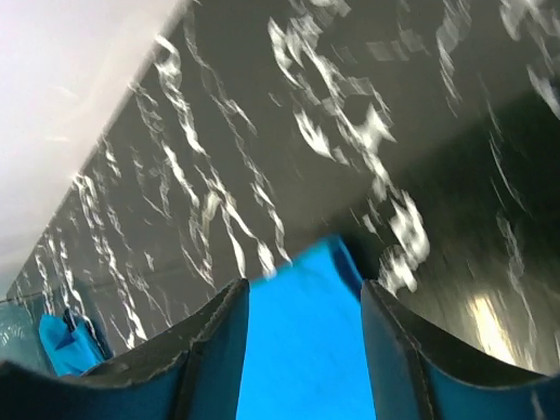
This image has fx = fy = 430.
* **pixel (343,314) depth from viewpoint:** 22.8 cm.
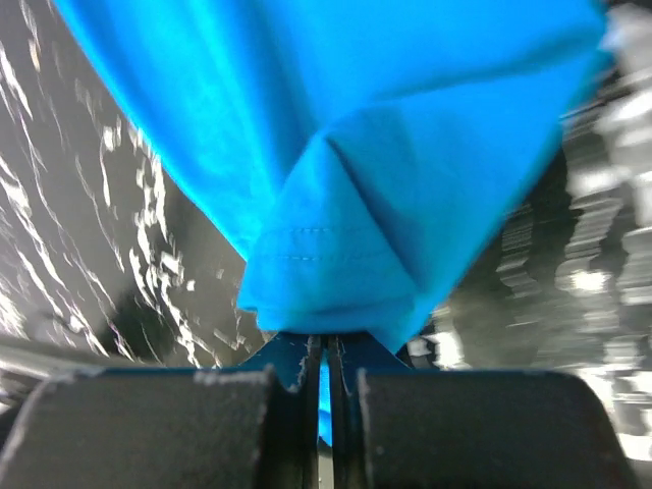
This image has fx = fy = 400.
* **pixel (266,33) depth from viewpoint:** 13.3 cm.
